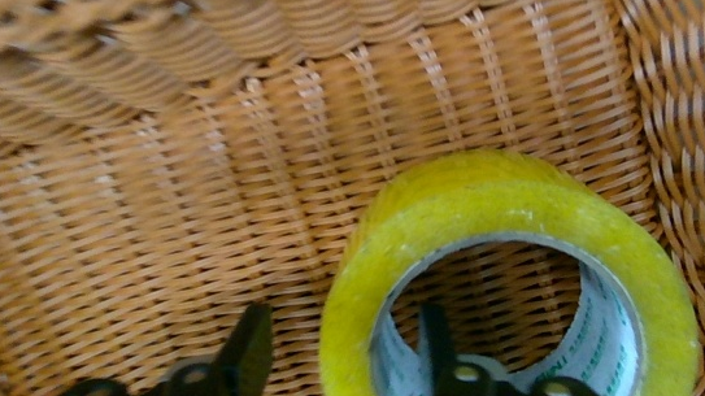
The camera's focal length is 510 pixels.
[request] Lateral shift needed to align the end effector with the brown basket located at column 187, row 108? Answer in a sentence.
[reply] That's 60 mm left.
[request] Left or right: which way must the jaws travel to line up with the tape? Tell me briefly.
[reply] The tape? right.
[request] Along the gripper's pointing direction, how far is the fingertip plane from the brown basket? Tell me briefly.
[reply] Estimated 30 mm.
